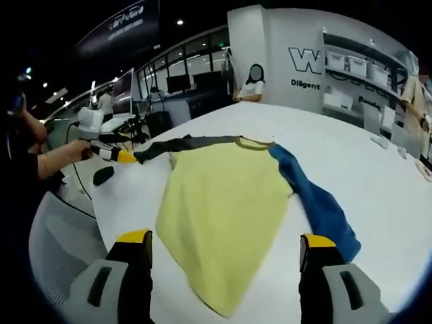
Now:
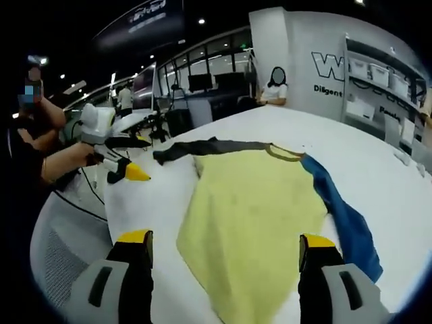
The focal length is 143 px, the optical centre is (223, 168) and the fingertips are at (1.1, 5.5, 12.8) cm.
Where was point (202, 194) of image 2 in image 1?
[178, 187]
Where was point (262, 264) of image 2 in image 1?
[233, 243]
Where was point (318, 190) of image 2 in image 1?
[283, 173]
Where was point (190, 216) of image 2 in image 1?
[166, 205]
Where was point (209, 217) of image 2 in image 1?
[184, 205]
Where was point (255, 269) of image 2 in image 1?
[226, 248]
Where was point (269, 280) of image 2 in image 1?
[240, 257]
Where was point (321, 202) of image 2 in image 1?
[286, 183]
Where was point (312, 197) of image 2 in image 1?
[278, 180]
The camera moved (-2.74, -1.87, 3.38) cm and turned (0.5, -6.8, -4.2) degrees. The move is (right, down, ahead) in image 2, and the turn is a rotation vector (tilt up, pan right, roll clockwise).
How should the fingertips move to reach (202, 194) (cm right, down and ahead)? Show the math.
Match in image 1: (178, 187)
Lens distortion: small
Without the rotation = (178, 187) rotated by (-0.5, 6.8, 4.2) degrees = (195, 185)
Disparity in y = 185 − 194 = -9 px, too small to triangulate
Depth ≈ 24.5 cm
Right of the camera = (x − centre x) × depth / focal length = (202 − 223) × 24.5 / 143 = -3.6 cm
Down from the camera = (y − centre y) × depth / focal length = (194 − 168) × 24.5 / 143 = 4.5 cm
From the fingertips = (right, down, depth) − fingertips = (-3.6, 4.5, 24.5) − (1.1, 5.5, 12.8) = (-4.7, -1.0, 11.7) cm
Between the fingers? no
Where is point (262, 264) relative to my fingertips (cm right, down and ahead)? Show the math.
Match in image 1: (233, 243)
Lens distortion: too large to triangulate
Depth ≈ 16.5 cm
Right of the camera ≈ 5.5 cm
Down from the camera ≈ 13.6 cm
From the fingertips = (right, down, depth) − fingertips = (5.5, 13.6, 16.5) − (1.1, 5.5, 12.8) = (4.4, 8.1, 3.7) cm
Between the fingers? no
